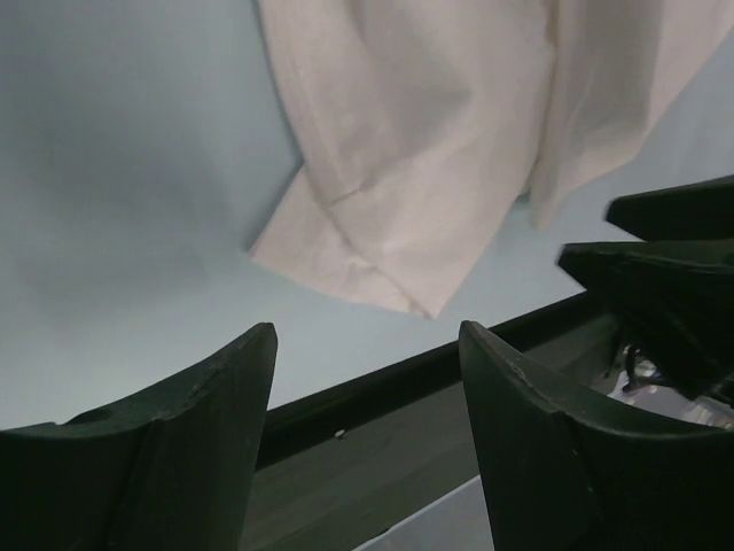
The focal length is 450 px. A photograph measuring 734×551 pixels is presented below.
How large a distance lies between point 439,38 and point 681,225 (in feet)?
0.48

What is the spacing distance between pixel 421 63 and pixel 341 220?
0.07 m

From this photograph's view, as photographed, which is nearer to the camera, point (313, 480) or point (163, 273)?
point (163, 273)

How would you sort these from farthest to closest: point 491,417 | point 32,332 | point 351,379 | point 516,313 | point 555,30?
point 516,313
point 351,379
point 555,30
point 32,332
point 491,417

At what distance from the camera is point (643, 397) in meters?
0.51

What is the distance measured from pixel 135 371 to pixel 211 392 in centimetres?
9.9

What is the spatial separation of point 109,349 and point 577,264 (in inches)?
7.58

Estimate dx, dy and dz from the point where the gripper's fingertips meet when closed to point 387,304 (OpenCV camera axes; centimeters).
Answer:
(1.3, -0.2, 7.5)

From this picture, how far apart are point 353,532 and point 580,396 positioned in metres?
0.27

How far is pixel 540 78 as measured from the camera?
206 millimetres

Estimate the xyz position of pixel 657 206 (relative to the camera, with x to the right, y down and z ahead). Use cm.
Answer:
(14.3, -3.3, 21.6)

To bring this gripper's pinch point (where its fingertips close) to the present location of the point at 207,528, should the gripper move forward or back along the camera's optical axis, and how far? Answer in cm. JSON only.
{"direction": "back", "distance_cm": 6.1}

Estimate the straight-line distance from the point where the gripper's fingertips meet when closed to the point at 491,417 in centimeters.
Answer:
5.4

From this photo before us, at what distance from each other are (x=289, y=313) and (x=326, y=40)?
0.11 metres

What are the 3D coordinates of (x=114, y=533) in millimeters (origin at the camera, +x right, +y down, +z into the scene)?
(-35, 37, 63)

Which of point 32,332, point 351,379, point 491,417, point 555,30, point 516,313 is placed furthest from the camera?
point 516,313

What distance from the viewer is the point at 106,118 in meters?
0.13

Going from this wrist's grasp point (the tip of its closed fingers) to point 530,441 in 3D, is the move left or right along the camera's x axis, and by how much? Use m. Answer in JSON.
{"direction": "right", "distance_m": 0.034}

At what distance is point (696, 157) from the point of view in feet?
1.10

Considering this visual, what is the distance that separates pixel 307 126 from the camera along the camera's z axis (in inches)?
6.34

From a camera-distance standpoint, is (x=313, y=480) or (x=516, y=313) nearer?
(x=313, y=480)

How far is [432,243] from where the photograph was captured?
0.720 ft

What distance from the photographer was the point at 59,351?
0.497ft

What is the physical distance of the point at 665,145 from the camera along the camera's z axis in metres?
0.30

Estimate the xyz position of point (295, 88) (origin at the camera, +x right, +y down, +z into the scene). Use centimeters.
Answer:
(-2.3, -6.2, 15.2)

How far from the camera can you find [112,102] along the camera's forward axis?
0.418 ft

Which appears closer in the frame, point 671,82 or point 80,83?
point 80,83
